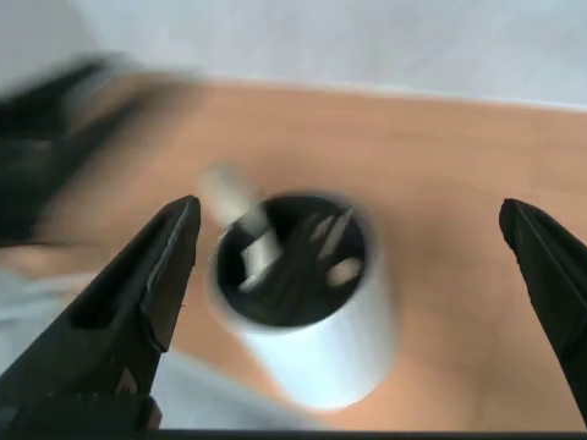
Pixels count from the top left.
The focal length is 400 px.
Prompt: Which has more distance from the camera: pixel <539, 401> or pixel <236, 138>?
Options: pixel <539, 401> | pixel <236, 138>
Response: pixel <236, 138>

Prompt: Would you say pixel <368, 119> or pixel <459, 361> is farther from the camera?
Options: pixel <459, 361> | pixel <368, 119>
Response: pixel <368, 119>

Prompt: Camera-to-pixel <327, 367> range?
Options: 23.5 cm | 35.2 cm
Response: 35.2 cm

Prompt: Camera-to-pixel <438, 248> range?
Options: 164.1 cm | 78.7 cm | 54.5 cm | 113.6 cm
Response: 54.5 cm

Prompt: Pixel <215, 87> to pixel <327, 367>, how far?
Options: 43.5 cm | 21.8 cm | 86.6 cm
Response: 86.6 cm

